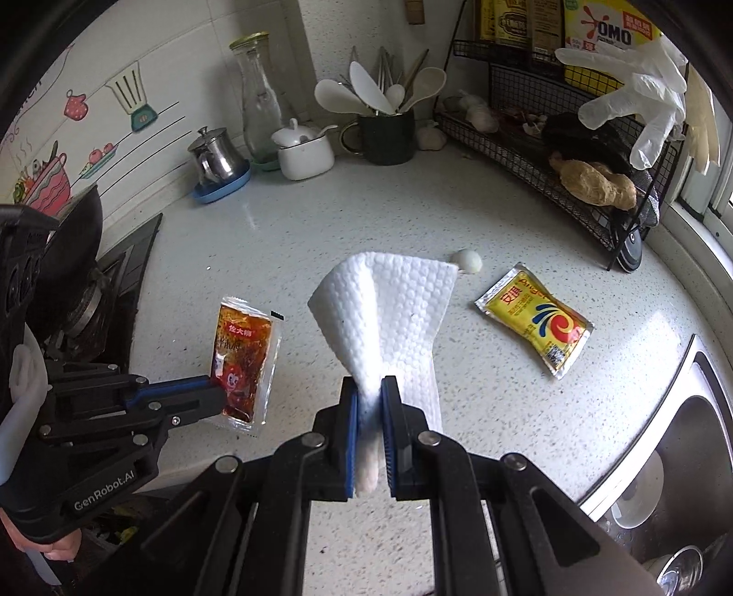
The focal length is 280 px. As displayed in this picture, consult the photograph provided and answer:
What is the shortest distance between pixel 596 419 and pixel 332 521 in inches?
8.84

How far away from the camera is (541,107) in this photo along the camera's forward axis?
0.934 ft

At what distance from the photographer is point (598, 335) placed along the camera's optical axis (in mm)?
200

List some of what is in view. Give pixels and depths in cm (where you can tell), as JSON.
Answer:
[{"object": "sink", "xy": [678, 436]}, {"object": "yellow packet", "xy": [534, 319], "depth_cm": 21.1}, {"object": "white paper towel", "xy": [390, 312], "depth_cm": 12.4}]

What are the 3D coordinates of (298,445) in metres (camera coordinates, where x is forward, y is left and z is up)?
(0.078, 0.022, -0.041)

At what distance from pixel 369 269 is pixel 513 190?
318 mm

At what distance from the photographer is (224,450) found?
0.199 meters

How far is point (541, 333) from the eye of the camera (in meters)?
0.203

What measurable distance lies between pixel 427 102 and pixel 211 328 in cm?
46.0

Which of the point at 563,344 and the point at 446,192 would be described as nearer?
the point at 563,344

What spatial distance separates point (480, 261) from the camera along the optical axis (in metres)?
0.260

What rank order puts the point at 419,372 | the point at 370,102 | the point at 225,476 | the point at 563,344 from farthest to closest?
the point at 370,102, the point at 563,344, the point at 419,372, the point at 225,476

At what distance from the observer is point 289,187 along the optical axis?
390 mm

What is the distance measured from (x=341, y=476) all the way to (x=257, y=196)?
431 millimetres

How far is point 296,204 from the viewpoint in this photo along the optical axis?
0.359 m

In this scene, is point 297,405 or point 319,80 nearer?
point 297,405

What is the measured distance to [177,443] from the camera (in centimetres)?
20.4

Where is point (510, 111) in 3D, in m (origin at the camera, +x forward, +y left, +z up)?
(0.305, -0.215, 0.306)
